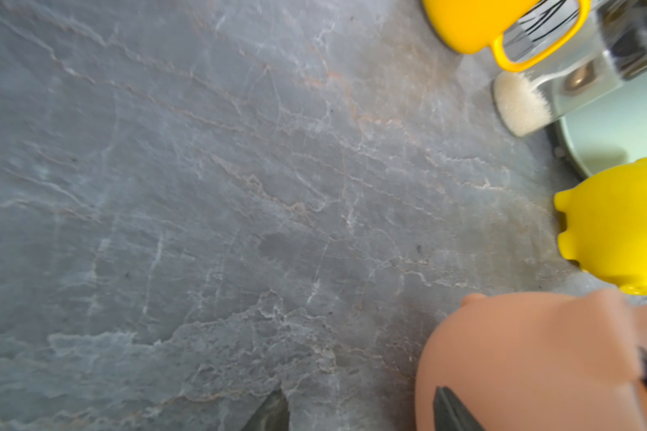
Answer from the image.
- Is the pink pig to the gripper's left or to its right?
1) right
2) left
- 1
- quick check: the yellow piggy bank left or right of the tool tip
1) left
2) right
- 2
- Along the approach vector, what's the offset from the TCP to the yellow piggy bank?
1) 6 in
2) 3 in
3) 2 in
- 1
- What's the range from the camera to the pink pig?
- 3 in
